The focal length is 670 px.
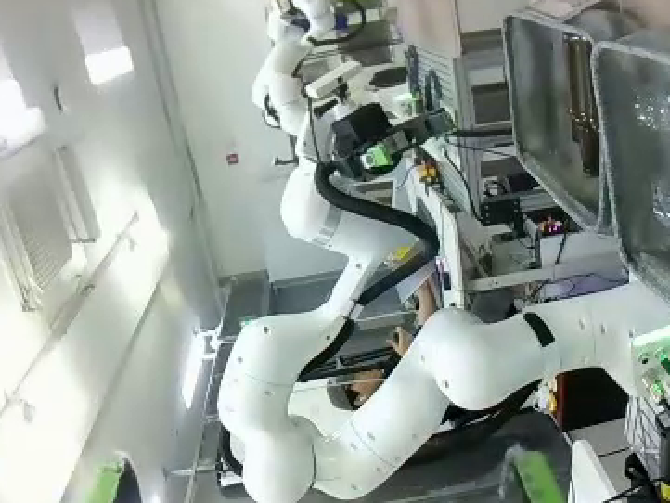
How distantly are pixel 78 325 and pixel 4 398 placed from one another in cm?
78.5

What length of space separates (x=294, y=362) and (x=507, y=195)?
1650 mm

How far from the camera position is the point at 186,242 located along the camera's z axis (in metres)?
5.134

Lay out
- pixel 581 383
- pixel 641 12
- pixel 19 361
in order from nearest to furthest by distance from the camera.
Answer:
1. pixel 641 12
2. pixel 581 383
3. pixel 19 361

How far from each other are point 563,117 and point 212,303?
484.2cm

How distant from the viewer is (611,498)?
3.347ft

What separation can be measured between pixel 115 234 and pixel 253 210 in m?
2.240

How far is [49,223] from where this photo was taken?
296.6 centimetres

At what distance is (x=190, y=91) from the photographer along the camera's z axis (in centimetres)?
554.5

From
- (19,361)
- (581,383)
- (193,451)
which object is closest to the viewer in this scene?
(581,383)

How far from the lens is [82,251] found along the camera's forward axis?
10.737 ft

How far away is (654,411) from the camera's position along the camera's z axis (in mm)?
983

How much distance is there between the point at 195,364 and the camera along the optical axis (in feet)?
15.420

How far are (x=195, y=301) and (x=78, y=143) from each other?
186.5 centimetres

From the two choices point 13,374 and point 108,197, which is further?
point 108,197

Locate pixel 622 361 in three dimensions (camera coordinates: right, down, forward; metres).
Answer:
(0.437, 0.160, 0.944)

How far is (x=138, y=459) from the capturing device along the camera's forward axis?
11.001 feet

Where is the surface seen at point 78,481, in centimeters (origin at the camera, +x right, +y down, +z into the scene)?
(-113.2, 101.0, 269.5)

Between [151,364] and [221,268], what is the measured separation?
7.294 ft

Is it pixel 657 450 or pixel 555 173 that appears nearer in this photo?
pixel 555 173

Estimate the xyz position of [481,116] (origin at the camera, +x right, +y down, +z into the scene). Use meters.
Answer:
(0.535, -0.496, 2.377)

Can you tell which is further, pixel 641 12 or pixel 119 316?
pixel 119 316

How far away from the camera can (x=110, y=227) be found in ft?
12.221
